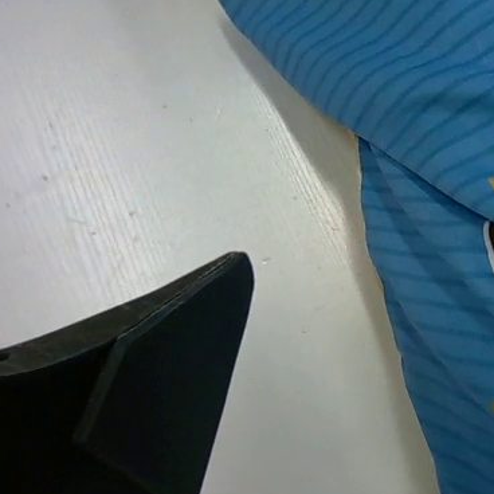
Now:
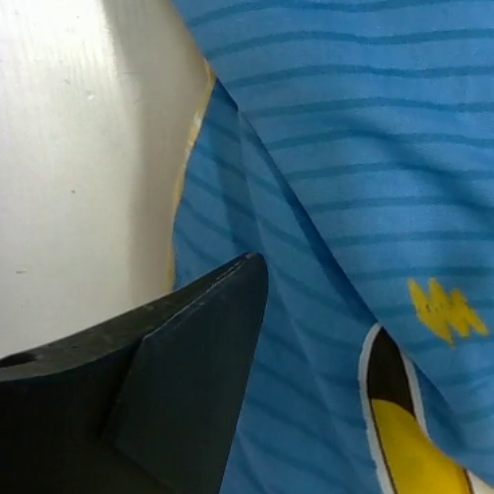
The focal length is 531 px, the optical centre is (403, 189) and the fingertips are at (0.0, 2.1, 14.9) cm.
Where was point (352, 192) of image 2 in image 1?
[436, 144]
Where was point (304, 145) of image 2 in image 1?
[403, 135]
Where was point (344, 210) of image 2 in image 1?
[433, 156]
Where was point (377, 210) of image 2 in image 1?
[455, 145]
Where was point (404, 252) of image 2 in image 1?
[482, 163]
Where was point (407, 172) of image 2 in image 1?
[463, 112]
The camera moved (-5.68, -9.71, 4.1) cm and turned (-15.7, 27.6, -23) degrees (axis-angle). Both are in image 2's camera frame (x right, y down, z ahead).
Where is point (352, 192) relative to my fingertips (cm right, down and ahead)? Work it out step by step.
Same point in image 1: (436, 144)
Lens distortion: small
Corrected for the turn = (436, 144) rotated by (15.7, -27.6, 23) degrees = (217, -57)
Parallax in y = -57 − 192 = -249 px
Pixels from centre = -57 − 189 = -246 px
Depth = (focal length × move down − pixels from centre × move ahead) ÷ parallax = (531 × (-9.71) − (-246) × 4.1) ÷ (-249) = (-5156.01 − (-1008.6)) ÷ (-249) = -4147.41 ÷ (-249) = 16.7 cm
Right of the camera = (x − centre x) × depth ÷ focal length = (352 − 403) × 16.7 ÷ 531 = -1.6 cm
Down from the camera = (y − centre y) × depth ÷ focal length = (192 − 189) × 16.7 ÷ 531 = 0.1 cm
Offset = (right, down, depth) − fingertips = (-1.6, 0.1, 16.7) − (0.0, 2.1, 14.9) = (-1.6, -2.0, 1.8) cm
Would closing now pinch that exact spot? no
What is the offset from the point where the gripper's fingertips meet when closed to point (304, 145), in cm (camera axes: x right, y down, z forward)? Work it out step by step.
Same point in image 1: (403, 135)
Lens distortion: small
Corrected for the turn = (403, 135) rotated by (15.7, -27.6, 23) degrees = (182, -88)
Parallax in y = -88 − 145 = -233 px
Pixels from centre = -88 − 189 = -277 px
Depth = (focal length × move down − pixels from centre × move ahead) ÷ parallax = (531 × (-9.71) − (-277) × 4.1) ÷ (-233) = (-5156.01 − (-1135.7)) ÷ (-233) = -4020.31 ÷ (-233) = 17.3 cm
Right of the camera = (x − centre x) × depth ÷ focal length = (304 − 403) × 17.3 ÷ 531 = -3.2 cm
Down from the camera = (y − centre y) × depth ÷ focal length = (145 − 189) × 17.3 ÷ 531 = -1.4 cm
Offset = (right, down, depth) − fingertips = (-3.2, -1.4, 17.3) − (0.0, 2.1, 14.9) = (-3.2, -3.5, 2.4) cm
Would closing now pinch that exact spot? no
